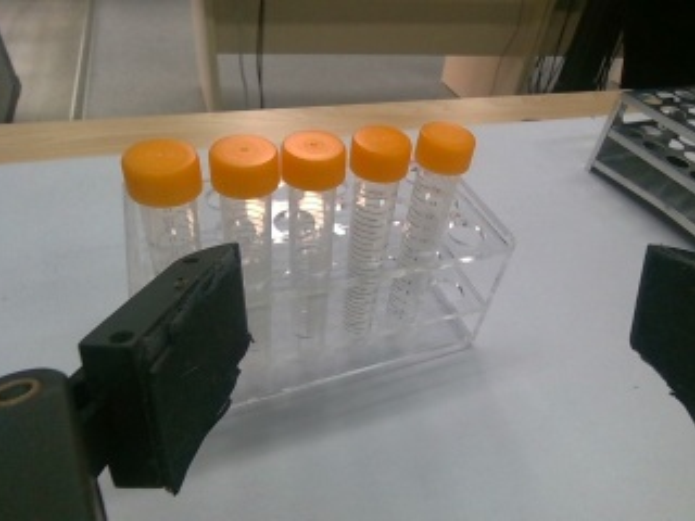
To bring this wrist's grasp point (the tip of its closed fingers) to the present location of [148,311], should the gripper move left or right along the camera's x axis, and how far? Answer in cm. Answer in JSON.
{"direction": "left", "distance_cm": 4.9}

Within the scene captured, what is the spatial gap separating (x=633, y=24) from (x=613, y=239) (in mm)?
1349

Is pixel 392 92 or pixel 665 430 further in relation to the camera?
pixel 392 92

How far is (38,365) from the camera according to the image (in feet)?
0.735

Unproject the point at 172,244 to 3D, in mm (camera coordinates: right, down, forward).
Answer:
(-54, -5, 152)

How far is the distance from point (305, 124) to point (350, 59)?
220.2 cm

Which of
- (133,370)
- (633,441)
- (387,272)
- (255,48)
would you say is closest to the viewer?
(133,370)

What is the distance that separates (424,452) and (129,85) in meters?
2.187

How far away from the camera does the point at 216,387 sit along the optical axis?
83 mm

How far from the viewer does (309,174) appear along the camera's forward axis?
148mm

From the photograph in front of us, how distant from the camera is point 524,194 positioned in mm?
369

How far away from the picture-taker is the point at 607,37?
1.344 metres

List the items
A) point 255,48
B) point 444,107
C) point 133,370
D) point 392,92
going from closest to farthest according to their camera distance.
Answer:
point 133,370, point 444,107, point 255,48, point 392,92

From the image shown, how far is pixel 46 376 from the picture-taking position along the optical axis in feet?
0.213

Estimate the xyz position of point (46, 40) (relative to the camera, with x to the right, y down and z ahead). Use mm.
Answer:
(-1372, -1013, 2284)

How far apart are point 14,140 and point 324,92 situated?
1.877 meters

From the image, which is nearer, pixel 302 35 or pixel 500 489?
pixel 500 489

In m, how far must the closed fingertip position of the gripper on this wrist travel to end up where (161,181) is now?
0.079

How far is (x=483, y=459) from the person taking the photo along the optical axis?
0.204 m

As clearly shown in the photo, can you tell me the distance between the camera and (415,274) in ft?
0.652

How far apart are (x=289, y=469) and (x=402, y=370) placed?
7.2cm

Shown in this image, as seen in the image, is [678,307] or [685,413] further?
[685,413]

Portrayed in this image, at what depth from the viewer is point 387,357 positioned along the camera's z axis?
23.9 centimetres

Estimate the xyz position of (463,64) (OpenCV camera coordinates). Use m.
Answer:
(0.527, -0.890, 2.089)

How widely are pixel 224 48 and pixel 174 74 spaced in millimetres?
810

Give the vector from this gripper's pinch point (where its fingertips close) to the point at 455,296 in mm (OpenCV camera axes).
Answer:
(35, 16, 129)

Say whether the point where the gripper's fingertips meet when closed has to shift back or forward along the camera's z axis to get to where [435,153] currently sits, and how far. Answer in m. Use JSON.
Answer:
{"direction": "forward", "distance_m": 0.053}
